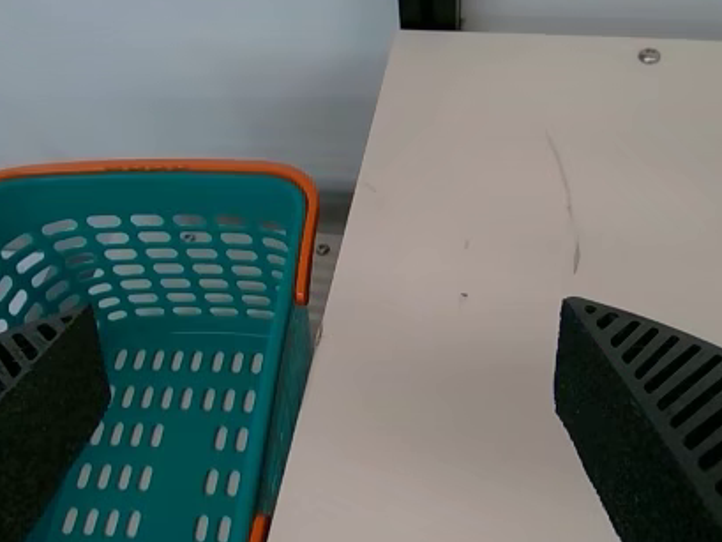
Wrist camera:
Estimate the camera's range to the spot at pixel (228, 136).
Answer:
65.6 centimetres
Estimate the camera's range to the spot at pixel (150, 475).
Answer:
49.0 centimetres
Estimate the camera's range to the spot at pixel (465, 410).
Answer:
34.8 centimetres
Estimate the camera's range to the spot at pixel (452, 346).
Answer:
36.9 centimetres
